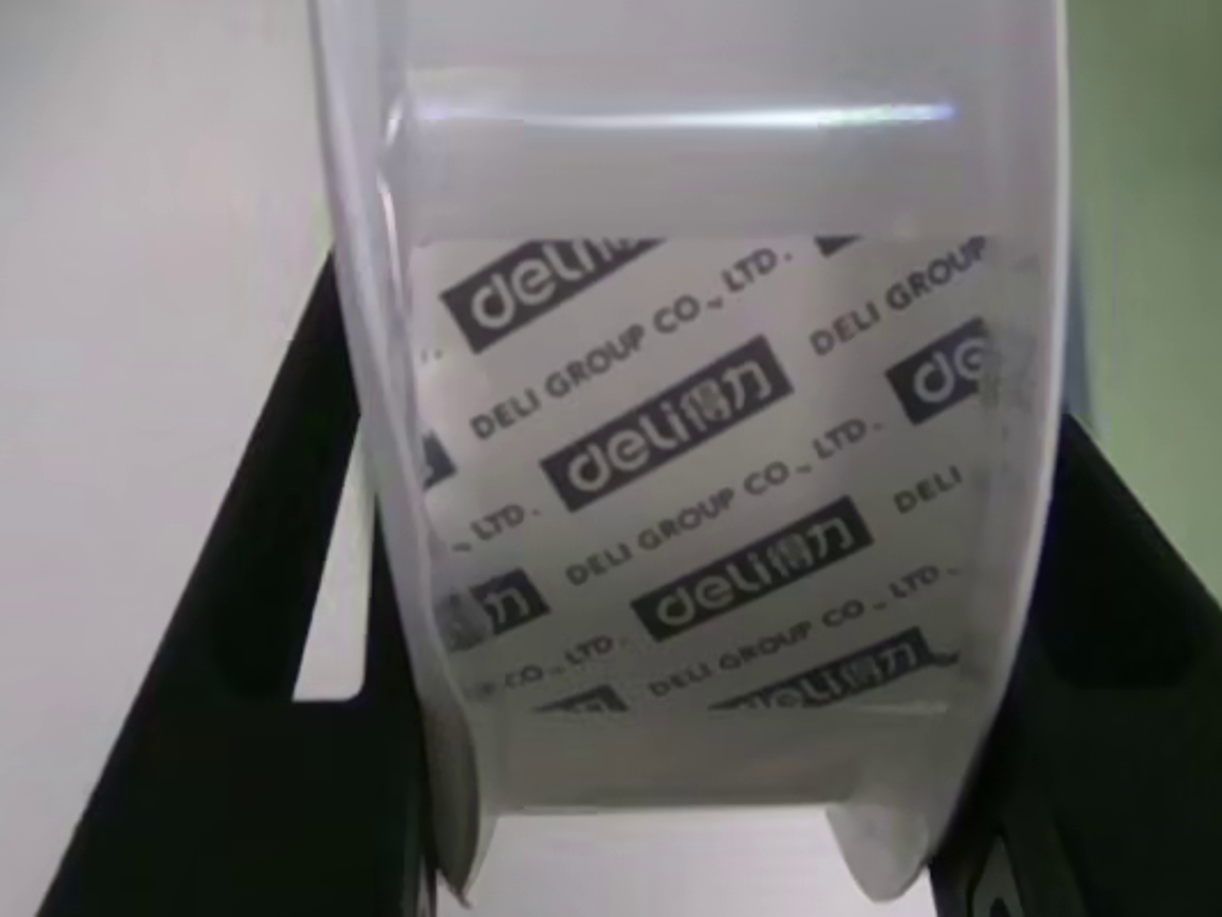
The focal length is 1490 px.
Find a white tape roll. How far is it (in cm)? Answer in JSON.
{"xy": [697, 150], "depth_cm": 7.7}
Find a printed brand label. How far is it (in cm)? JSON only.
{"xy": [708, 469], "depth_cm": 8.0}
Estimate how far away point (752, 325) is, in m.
0.077
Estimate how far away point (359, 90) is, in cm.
7.6
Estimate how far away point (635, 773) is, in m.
0.089
